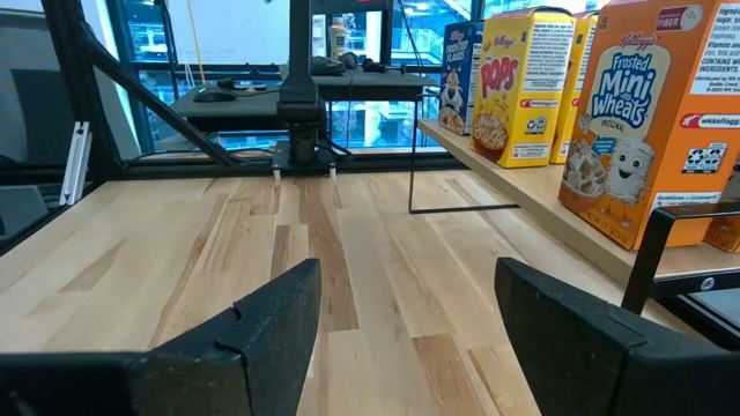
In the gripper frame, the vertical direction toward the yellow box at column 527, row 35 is up.
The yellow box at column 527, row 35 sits 28 centimeters from the camera.
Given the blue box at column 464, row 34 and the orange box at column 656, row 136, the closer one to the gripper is the orange box.
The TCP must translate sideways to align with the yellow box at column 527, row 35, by 10 centimeters to the right.
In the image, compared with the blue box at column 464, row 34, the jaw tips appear lower.
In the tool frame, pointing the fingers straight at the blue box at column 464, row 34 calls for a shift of 9 centimeters to the right and 9 centimeters up.
